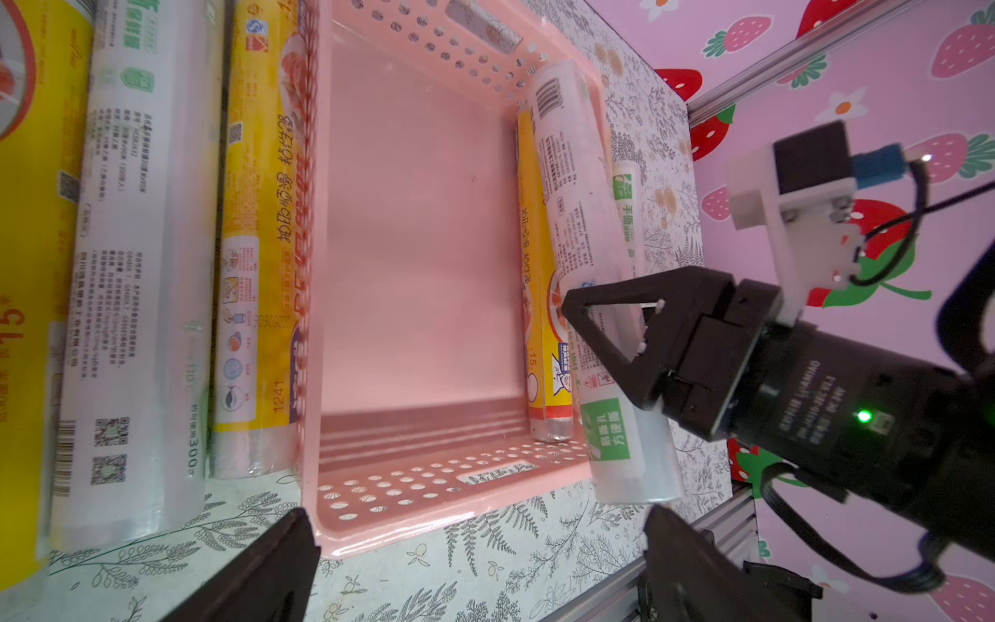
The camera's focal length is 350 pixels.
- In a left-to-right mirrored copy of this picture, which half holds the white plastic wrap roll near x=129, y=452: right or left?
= right
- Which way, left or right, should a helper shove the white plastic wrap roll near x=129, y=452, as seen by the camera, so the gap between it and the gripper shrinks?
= right
